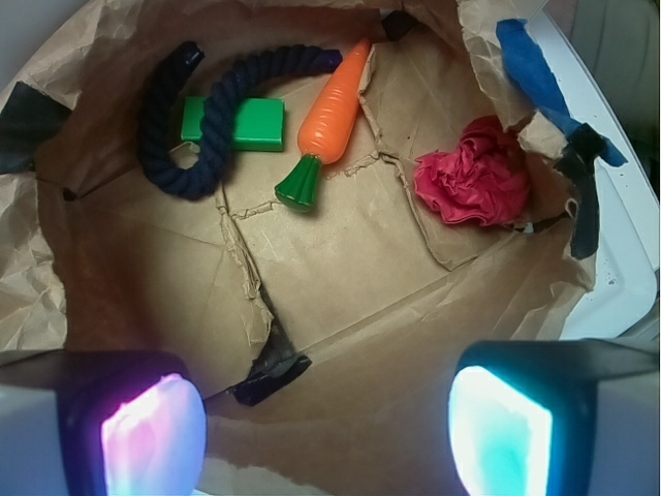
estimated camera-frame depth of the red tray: not found
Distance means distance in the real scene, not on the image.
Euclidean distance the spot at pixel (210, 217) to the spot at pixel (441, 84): 0.173m
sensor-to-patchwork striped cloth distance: not in the image
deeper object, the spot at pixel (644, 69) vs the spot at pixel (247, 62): the spot at pixel (644, 69)
